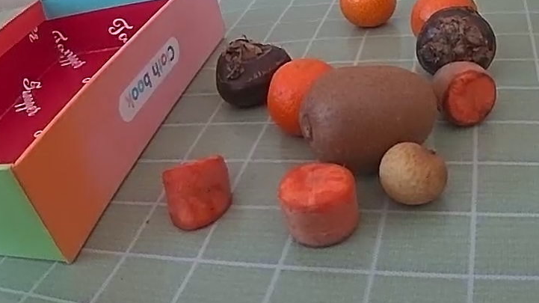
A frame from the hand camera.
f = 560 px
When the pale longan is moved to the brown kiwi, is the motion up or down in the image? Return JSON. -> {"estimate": "up"}
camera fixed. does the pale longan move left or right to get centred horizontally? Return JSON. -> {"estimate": "left"}
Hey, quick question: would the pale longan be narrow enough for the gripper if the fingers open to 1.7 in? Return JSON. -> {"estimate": true}
